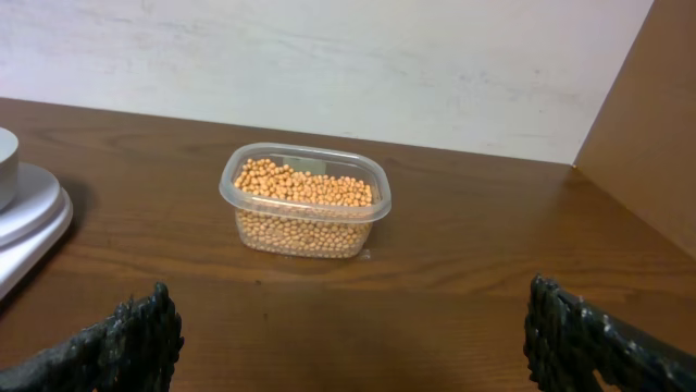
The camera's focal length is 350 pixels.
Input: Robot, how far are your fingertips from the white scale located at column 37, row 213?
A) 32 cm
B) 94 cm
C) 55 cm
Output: A)
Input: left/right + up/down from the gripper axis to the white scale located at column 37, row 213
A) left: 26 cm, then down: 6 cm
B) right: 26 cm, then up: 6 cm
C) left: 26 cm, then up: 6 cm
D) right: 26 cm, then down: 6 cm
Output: A)
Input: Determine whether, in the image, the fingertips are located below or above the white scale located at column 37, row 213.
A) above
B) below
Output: B)
